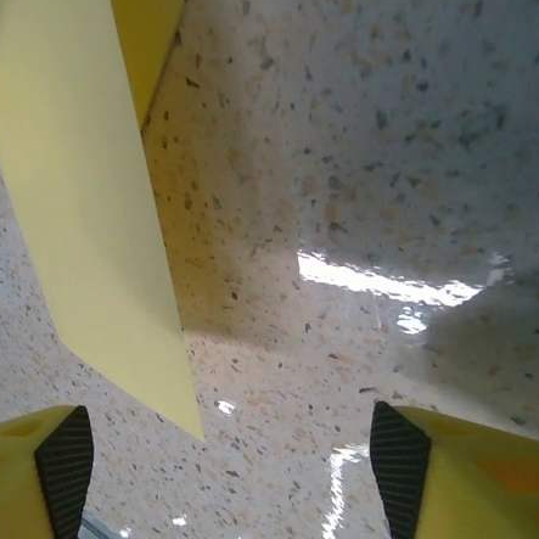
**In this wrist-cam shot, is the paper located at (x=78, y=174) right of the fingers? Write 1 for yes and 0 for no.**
0

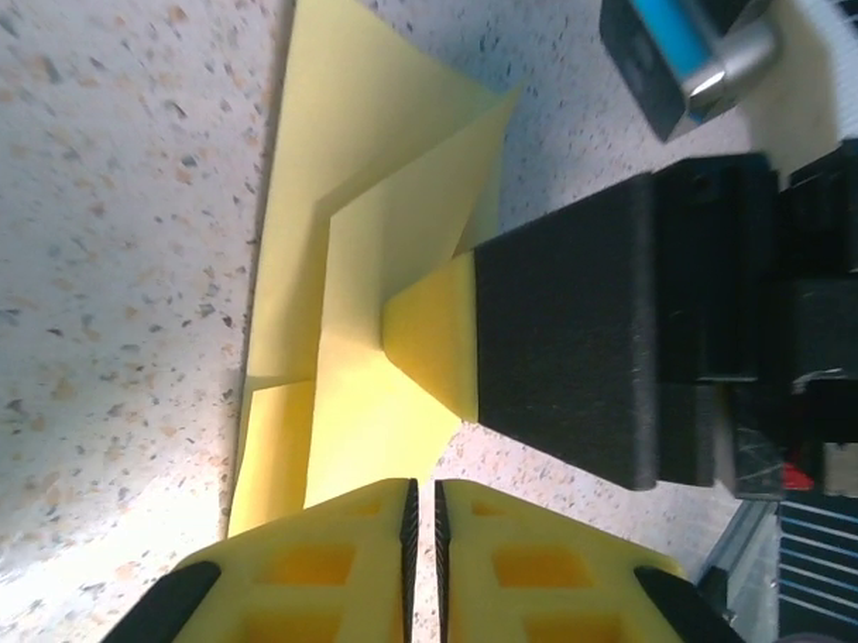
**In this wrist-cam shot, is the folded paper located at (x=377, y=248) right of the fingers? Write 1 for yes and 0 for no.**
0

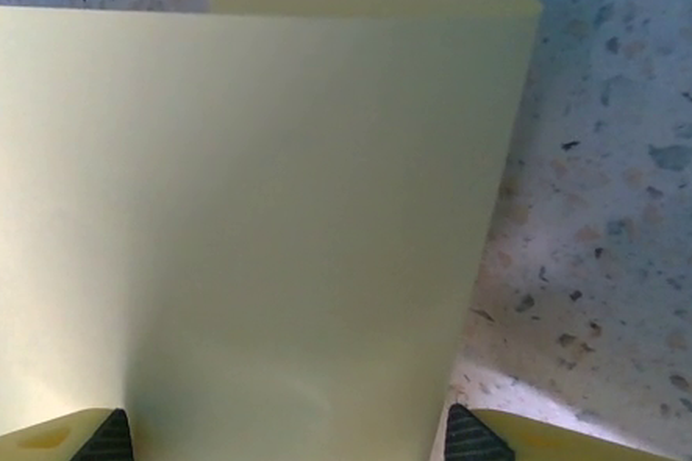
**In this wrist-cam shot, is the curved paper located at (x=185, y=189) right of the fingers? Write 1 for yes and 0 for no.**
0

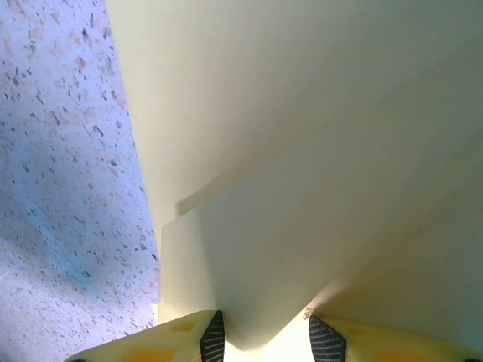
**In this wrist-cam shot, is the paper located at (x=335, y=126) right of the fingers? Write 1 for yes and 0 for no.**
1

